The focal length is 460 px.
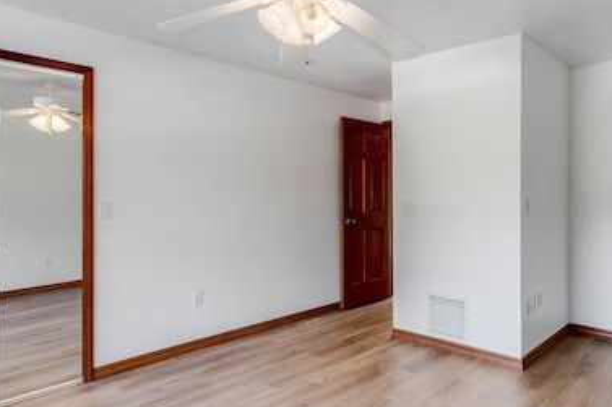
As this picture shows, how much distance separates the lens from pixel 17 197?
313 cm

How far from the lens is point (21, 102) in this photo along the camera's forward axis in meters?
3.10

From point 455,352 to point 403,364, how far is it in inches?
18.9

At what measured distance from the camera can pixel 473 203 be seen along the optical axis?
11.4 feet

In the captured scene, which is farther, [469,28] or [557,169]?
[557,169]

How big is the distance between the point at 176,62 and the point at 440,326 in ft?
9.83

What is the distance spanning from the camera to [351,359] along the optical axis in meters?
3.54

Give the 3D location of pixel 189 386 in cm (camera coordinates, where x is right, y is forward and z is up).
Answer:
(-75, 315, -121)

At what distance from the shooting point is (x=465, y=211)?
11.6 ft

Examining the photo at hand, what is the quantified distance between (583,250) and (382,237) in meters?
2.21

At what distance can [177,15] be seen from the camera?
298cm

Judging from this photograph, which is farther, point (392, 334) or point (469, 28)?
point (392, 334)

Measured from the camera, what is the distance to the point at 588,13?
2751 mm

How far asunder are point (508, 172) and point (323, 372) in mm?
1954

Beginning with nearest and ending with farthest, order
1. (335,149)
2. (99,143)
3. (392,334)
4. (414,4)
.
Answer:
(414,4) < (99,143) < (392,334) < (335,149)

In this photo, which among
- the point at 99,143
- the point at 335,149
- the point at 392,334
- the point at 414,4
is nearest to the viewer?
the point at 414,4

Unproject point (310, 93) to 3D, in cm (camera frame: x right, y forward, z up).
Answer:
(7, 480, 114)

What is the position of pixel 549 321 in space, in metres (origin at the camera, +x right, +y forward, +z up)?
(2.00, 3.63, -0.97)

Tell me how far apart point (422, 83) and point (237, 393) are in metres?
2.73

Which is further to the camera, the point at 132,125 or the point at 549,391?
the point at 132,125

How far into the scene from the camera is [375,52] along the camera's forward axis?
3603 millimetres

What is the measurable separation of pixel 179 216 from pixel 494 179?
246 centimetres

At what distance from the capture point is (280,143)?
4536 mm
